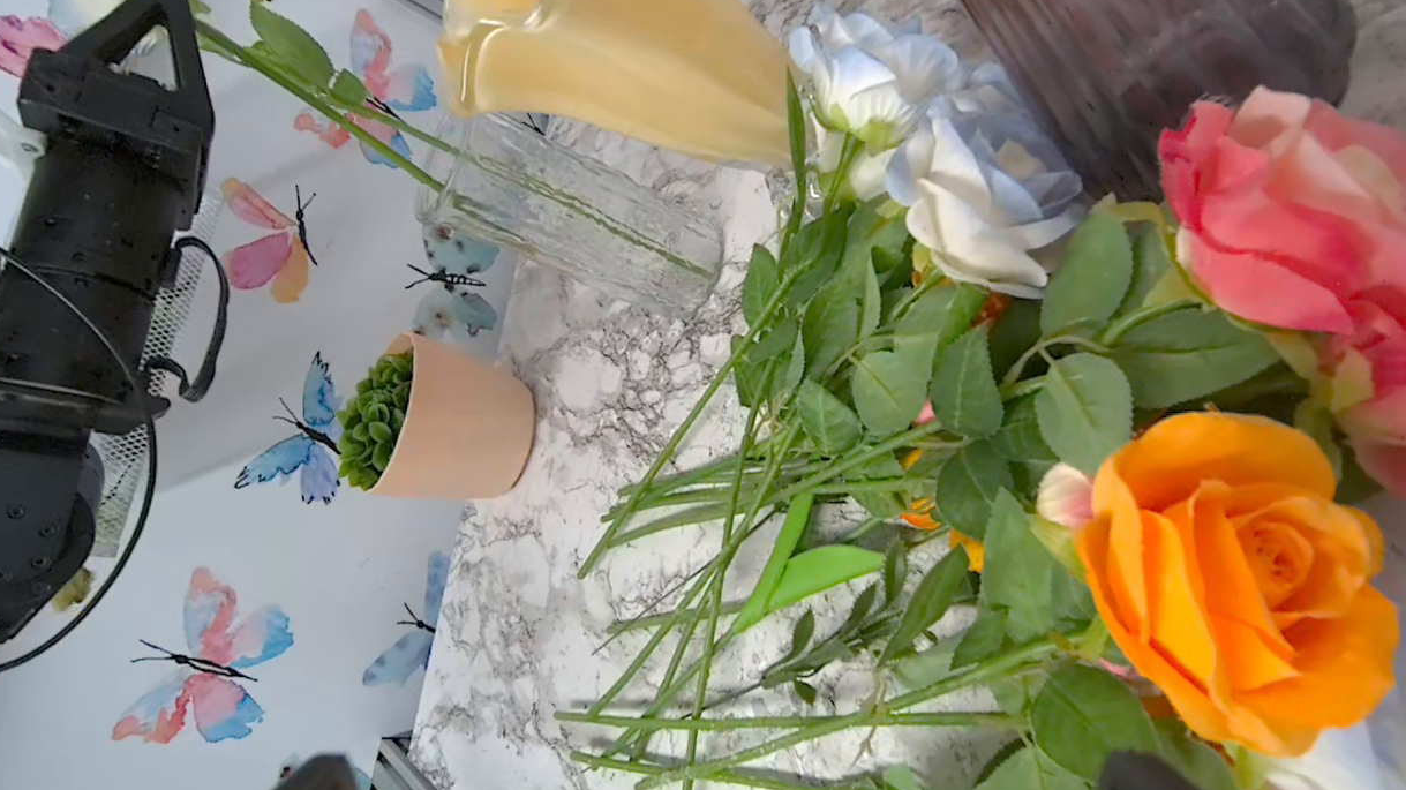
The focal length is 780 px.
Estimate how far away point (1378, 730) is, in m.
0.180
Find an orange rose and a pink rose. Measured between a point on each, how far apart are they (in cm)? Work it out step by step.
Orange rose: at (1231, 565), depth: about 18.4 cm
Pink rose: at (1316, 239), depth: about 19.9 cm
Gap across the image: about 8.1 cm
Depth gap = 19.9 - 18.4 = 1.5 cm
Distance = sqrt(gap across the image^2 + depth gap^2) = sqrt(8.1^2 + 1.5^2) = 8.2 cm
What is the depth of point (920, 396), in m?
0.332
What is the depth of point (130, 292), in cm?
34.1
